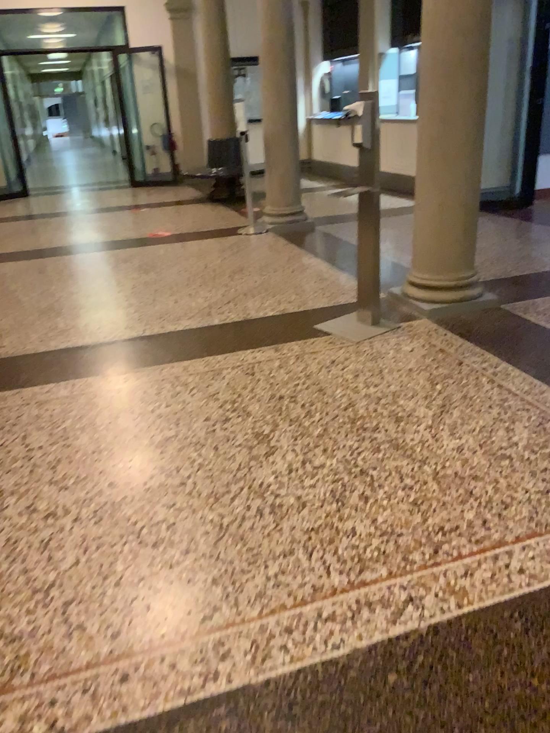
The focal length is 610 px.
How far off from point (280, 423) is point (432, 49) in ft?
7.91

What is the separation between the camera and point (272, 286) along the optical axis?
15.3 feet

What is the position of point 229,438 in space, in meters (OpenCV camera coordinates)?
(-0.19, 0.35, 2.66)

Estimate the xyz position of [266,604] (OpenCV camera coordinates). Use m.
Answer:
(-0.02, 0.70, 1.75)

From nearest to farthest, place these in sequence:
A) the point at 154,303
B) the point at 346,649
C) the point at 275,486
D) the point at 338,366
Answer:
the point at 346,649
the point at 275,486
the point at 338,366
the point at 154,303

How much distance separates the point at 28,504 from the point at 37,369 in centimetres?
140

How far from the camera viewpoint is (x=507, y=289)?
4234mm

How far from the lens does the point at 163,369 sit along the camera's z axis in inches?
135

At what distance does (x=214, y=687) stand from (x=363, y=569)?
569mm

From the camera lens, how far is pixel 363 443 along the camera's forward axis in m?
2.56

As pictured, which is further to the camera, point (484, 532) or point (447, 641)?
point (484, 532)

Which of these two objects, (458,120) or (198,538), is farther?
(458,120)

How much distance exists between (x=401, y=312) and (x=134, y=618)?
2758 mm

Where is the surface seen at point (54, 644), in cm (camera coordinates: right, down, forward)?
(-60, 78, 167)

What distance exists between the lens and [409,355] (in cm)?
341

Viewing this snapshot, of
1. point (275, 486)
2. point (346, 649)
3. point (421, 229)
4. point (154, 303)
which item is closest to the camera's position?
point (346, 649)

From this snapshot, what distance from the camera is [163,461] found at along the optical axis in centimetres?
252

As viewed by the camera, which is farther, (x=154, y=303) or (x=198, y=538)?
(x=154, y=303)

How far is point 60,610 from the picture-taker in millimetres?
1783

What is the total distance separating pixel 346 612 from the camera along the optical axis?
170cm

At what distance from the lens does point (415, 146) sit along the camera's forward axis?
12.2 ft

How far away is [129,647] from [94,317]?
2.99 meters

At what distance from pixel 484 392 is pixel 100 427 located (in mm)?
1832
